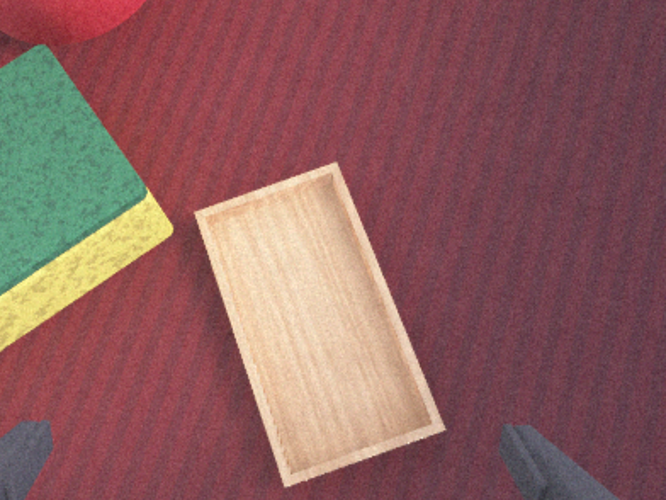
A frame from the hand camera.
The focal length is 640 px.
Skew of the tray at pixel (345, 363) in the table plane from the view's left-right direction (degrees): 70
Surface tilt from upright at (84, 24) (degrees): 12
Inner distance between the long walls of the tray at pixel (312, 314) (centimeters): 5
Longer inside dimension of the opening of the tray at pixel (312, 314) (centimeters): 9
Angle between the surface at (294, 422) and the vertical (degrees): 90
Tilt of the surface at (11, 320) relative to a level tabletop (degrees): 90
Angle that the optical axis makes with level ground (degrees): 70
